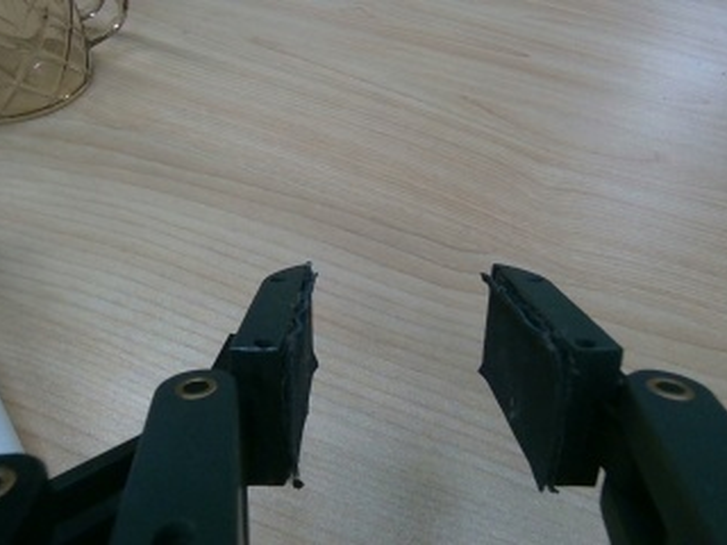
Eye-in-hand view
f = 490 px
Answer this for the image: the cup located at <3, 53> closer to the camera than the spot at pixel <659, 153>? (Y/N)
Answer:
Y
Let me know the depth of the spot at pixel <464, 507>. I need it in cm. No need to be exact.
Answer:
Estimated at 13 centimeters.
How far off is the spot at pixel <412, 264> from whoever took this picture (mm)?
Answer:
Estimated at 179 millimeters.
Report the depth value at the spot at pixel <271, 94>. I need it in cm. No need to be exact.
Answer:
23 centimeters, roughly.
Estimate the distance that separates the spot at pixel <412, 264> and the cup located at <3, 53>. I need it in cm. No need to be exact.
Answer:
~18 centimeters
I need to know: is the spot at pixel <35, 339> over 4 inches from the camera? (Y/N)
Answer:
Y
